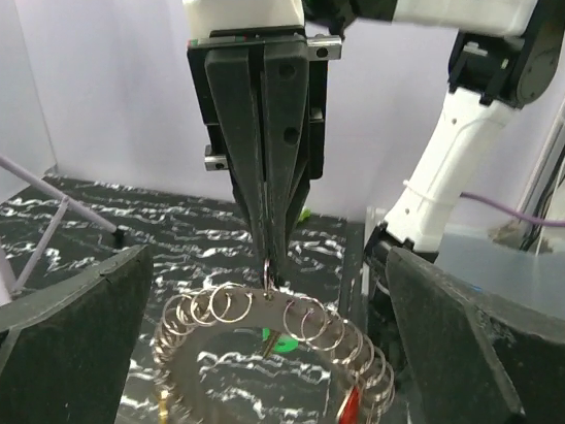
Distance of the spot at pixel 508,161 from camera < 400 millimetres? Nope
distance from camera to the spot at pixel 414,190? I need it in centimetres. ~49.1 centimetres
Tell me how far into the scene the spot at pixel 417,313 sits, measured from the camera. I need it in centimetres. ~11.9 centimetres
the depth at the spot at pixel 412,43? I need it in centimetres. ~66.2 centimetres
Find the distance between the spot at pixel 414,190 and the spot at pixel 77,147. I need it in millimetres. ~773 millimetres
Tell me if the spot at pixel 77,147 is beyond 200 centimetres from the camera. Nope
